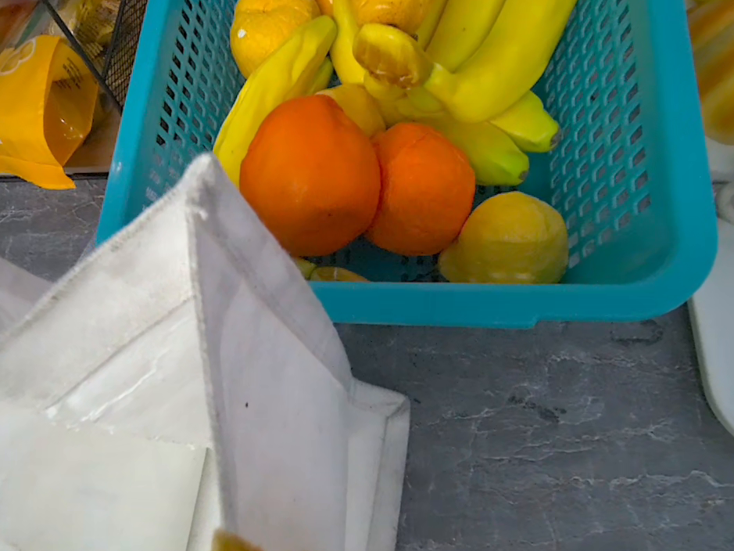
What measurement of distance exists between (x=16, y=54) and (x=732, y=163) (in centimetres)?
43.7

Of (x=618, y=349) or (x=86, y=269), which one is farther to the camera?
(x=618, y=349)

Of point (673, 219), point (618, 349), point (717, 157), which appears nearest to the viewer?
point (673, 219)

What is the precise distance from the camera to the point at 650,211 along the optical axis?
247 millimetres

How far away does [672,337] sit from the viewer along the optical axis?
1.049ft

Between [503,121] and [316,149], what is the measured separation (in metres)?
0.119

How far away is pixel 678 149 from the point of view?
0.790 feet

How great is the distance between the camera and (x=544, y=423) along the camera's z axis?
1.001ft

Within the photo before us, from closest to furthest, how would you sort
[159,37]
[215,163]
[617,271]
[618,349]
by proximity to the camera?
[215,163], [617,271], [159,37], [618,349]

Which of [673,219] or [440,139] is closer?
[673,219]

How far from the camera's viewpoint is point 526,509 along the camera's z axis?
289mm

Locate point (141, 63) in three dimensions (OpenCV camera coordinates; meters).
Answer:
(-0.127, -0.111, 0.283)

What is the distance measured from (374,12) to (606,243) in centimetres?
15.0

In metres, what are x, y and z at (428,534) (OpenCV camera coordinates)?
(0.030, 0.130, 0.286)

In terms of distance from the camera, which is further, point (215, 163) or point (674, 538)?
point (674, 538)

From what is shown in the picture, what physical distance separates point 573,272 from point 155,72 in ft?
0.805

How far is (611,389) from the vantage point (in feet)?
1.018

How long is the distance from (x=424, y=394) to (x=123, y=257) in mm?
237

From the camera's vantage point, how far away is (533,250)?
285 millimetres

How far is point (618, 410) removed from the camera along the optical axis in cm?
30.6

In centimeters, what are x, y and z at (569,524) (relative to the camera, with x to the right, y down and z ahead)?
(9.9, 12.0, 28.6)

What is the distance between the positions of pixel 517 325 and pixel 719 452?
0.150 metres

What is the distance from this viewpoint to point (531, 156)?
34.3cm
